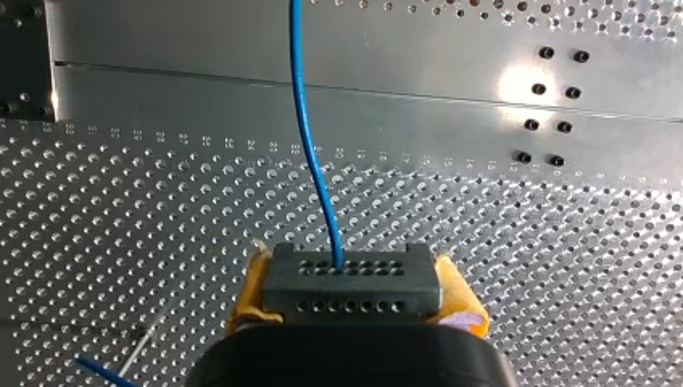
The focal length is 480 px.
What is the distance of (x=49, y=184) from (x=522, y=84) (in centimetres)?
43.3

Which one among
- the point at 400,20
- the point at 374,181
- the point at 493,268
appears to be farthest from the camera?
the point at 493,268

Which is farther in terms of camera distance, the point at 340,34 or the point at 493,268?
the point at 493,268

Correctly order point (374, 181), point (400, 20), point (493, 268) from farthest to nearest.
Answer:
point (493, 268)
point (374, 181)
point (400, 20)

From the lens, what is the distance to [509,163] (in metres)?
0.442

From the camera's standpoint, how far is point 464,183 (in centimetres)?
44.8

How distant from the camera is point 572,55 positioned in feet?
1.355

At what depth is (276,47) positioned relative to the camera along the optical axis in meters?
0.409

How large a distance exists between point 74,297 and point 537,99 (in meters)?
0.474

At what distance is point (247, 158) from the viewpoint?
43.9 centimetres

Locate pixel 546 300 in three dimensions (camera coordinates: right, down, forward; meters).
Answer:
(0.203, 0.093, 0.487)

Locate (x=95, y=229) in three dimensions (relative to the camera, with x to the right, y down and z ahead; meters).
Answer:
(-0.233, 0.021, 0.458)

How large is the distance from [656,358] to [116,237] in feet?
1.838

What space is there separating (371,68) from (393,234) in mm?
154

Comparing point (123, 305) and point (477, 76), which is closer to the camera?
point (477, 76)

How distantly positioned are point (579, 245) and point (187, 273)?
1.244 ft

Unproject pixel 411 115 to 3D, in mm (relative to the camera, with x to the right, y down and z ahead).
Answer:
(60, -81, 427)

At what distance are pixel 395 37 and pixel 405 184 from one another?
128 mm

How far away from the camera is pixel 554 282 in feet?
1.576

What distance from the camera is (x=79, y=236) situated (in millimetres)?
461

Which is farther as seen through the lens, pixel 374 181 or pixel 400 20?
pixel 374 181

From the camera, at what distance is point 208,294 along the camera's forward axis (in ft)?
1.577

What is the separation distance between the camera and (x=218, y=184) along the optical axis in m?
0.446
